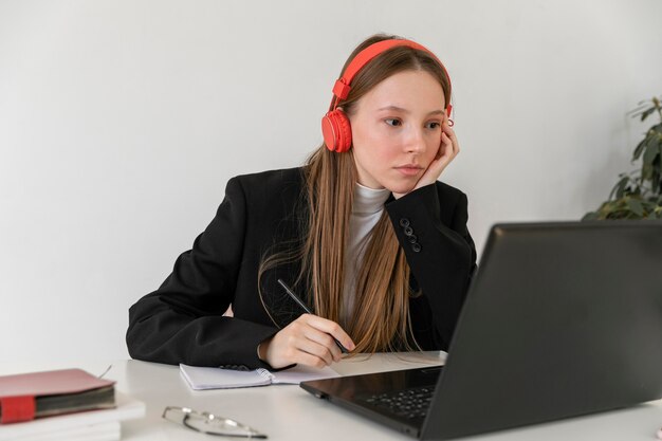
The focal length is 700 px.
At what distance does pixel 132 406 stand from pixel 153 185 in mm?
1179

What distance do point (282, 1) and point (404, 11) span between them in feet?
1.46

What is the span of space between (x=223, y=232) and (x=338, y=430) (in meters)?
0.81

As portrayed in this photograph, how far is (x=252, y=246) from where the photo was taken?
164 cm

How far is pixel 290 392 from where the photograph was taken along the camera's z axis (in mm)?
1080

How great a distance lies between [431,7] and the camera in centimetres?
235

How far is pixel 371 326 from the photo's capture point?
1.57 m

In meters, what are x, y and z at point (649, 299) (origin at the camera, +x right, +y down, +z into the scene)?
(0.40, 0.10, 0.88)

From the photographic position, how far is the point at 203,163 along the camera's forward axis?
78.5 inches

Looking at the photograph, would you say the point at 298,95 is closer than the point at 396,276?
No

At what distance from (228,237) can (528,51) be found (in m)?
1.49

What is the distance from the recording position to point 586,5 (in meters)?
2.69

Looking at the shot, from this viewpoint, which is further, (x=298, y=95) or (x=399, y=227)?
(x=298, y=95)

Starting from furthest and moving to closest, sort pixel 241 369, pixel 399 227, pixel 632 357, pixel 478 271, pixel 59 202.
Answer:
pixel 59 202, pixel 399 227, pixel 241 369, pixel 632 357, pixel 478 271

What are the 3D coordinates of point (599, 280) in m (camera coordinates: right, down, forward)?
(0.31, 0.07, 0.80)

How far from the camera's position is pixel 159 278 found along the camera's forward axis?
1.98 m

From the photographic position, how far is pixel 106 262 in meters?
1.90

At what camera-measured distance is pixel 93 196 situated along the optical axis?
1.87m

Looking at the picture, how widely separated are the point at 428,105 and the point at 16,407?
106 cm

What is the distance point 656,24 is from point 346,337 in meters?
2.38

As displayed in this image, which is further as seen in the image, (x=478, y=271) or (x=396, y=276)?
(x=396, y=276)

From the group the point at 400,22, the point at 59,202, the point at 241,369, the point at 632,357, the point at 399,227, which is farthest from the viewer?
the point at 400,22

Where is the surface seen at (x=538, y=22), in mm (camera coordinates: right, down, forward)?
(760, -723, 2574)
